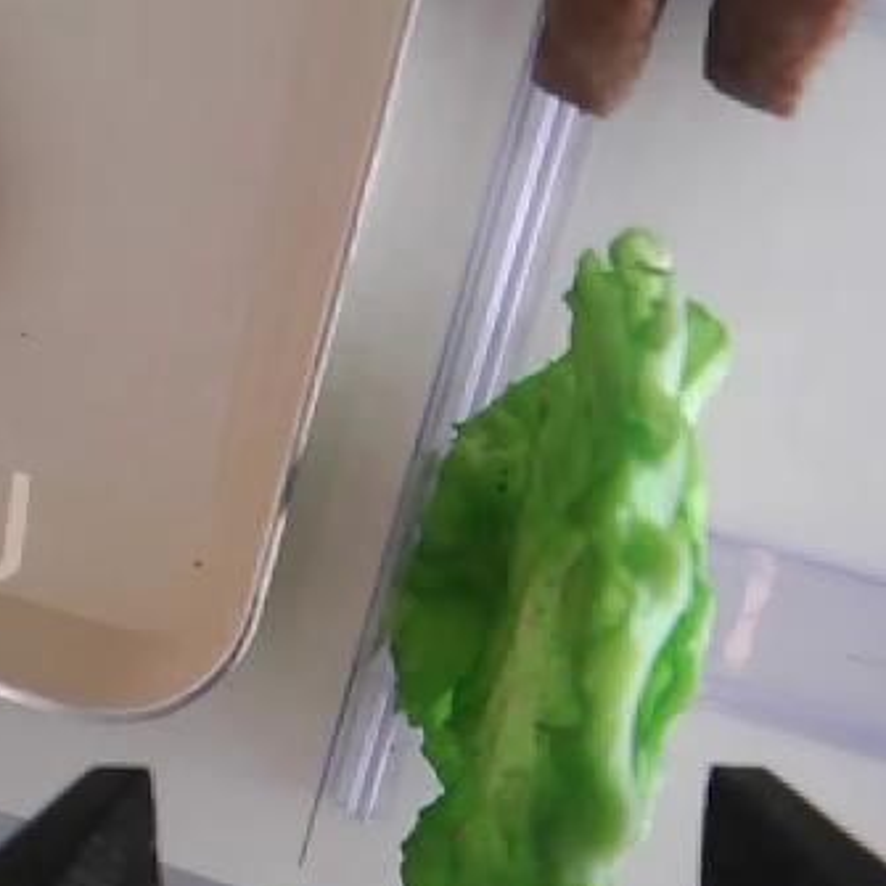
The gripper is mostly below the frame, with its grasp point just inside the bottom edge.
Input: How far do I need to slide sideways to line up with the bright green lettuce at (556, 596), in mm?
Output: Right by 14 mm
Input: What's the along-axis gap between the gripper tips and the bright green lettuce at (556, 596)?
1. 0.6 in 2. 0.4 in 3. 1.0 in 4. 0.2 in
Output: 3. 1.0 in
